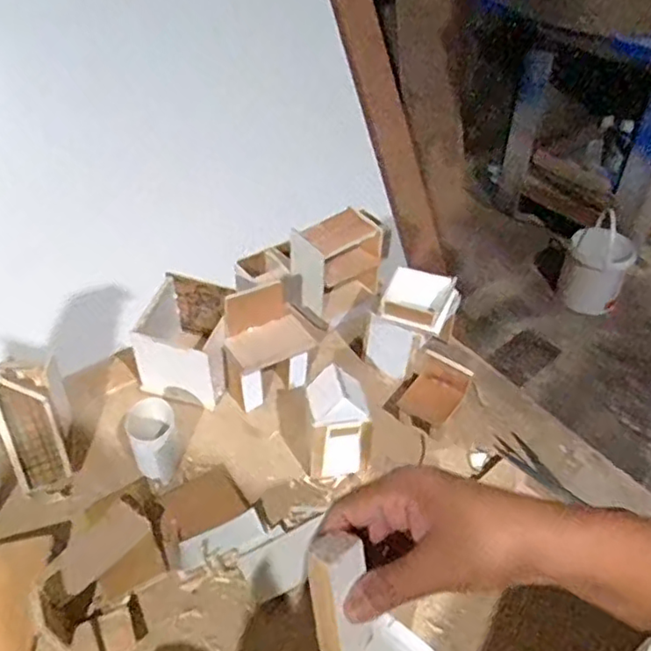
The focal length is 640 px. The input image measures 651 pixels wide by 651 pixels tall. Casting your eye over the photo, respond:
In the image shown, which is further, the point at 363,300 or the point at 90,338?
the point at 90,338

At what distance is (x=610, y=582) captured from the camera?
0.33 meters

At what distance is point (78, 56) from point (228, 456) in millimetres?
917

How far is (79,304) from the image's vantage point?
100.0cm

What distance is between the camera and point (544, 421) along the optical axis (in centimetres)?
63.1

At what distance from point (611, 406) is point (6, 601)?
57.40 inches

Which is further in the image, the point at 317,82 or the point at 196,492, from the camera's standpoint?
the point at 317,82

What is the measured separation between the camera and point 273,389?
25.62 inches

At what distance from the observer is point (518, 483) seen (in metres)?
0.56

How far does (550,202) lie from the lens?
2.12 metres

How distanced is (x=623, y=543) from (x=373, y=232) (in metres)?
0.43

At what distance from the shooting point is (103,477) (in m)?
0.57

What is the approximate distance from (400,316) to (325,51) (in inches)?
32.63

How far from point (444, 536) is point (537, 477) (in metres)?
0.27

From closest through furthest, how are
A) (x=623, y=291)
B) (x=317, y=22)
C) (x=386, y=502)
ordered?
1. (x=386, y=502)
2. (x=317, y=22)
3. (x=623, y=291)

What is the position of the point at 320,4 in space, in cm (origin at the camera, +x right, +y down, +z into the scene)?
(-0.9, -61.8, 122.7)

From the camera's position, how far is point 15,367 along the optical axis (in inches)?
21.68

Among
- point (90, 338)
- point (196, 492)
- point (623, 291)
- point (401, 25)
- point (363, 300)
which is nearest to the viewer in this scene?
point (196, 492)

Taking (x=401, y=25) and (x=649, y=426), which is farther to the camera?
(x=401, y=25)

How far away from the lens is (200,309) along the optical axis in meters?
0.66

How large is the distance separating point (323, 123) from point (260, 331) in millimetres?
749

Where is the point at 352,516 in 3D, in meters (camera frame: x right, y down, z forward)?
(0.015, 0.105, 0.349)

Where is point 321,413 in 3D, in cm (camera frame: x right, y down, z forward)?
(-0.3, 7.3, 52.5)
